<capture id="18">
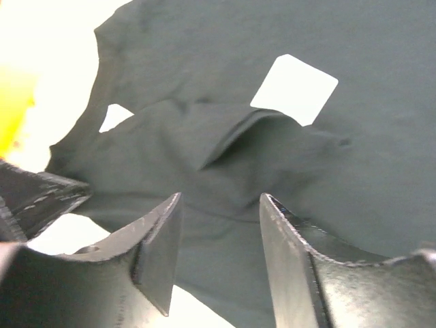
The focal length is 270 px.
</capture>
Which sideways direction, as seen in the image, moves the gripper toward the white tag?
right
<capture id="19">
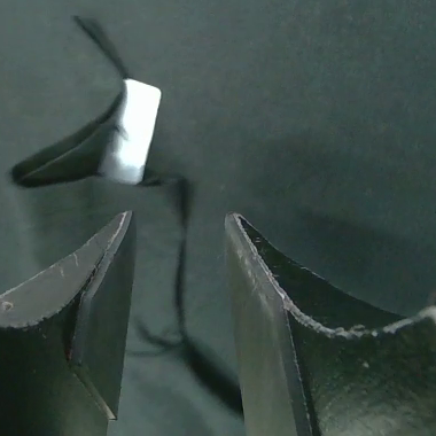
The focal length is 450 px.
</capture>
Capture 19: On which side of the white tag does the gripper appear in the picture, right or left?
right
